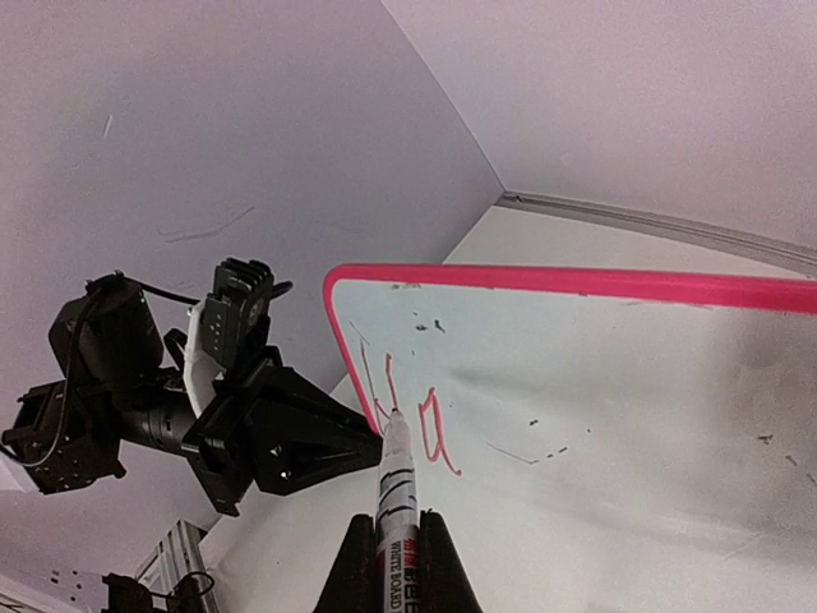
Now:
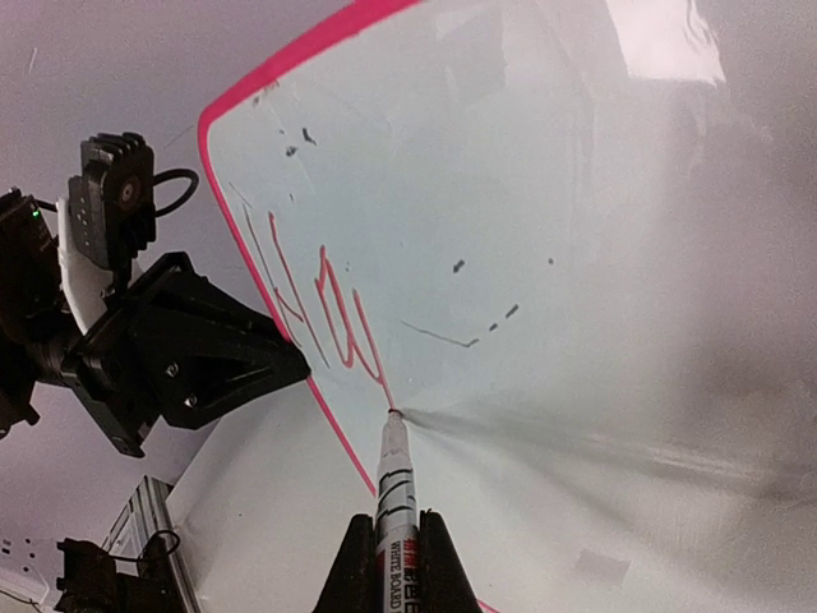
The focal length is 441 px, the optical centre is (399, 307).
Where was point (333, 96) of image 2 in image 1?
[466, 309]
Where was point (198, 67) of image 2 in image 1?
[262, 151]
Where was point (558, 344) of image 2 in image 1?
[588, 466]
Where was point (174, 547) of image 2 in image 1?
[207, 588]
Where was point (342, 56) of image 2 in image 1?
[479, 293]
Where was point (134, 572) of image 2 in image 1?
[164, 607]
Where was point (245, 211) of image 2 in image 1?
[360, 340]
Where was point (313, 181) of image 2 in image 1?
[435, 347]
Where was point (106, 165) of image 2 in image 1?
[245, 293]
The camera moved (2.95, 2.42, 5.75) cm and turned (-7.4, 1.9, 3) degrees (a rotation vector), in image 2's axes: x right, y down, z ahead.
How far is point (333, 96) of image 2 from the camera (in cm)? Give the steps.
Same point in image 1: (466, 309)
Lens distortion: too large to triangulate
Depth ~ 8.1 cm
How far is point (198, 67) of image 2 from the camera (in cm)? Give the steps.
Same point in image 1: (262, 151)
Lens distortion: too large to triangulate
Depth ~ 40.5 cm
